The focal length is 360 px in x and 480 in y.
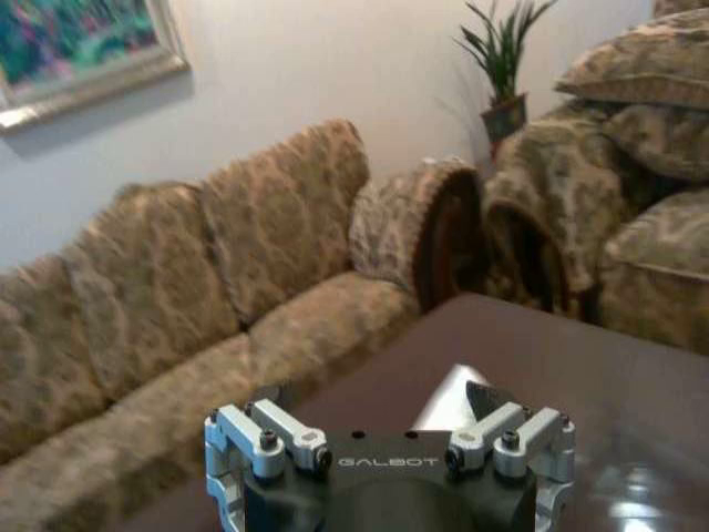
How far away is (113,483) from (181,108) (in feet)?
4.358

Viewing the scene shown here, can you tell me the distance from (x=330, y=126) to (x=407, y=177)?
583 mm

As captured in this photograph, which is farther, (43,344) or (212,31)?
(212,31)

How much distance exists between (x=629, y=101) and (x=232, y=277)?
1405 mm

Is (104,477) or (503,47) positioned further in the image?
(503,47)

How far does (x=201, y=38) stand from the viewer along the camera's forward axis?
1.739m

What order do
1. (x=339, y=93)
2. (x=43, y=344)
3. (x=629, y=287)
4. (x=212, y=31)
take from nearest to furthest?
(x=629, y=287)
(x=43, y=344)
(x=212, y=31)
(x=339, y=93)

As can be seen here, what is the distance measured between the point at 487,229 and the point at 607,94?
399 mm

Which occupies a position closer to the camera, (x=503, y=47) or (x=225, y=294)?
(x=225, y=294)

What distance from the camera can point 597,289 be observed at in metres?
0.874

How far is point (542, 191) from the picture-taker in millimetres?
964

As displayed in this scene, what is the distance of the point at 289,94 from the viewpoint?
6.190ft

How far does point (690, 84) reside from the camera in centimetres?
77.5

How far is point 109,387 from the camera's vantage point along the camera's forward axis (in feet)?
4.500

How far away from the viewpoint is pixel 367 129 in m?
2.034

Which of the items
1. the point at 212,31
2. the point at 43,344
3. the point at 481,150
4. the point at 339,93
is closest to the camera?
the point at 43,344

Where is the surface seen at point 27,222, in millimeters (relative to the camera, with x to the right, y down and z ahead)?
(-1437, -158, 1561)

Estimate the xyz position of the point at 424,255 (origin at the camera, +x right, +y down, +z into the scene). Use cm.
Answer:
(21.4, -3.7, 113.4)

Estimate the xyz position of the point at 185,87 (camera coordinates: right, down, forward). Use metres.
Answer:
(-0.828, -0.667, 1.735)

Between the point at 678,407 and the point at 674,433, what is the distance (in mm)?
31

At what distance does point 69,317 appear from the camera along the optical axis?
4.526ft

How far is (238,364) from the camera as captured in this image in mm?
1179

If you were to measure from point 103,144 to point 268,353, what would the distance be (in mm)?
1207
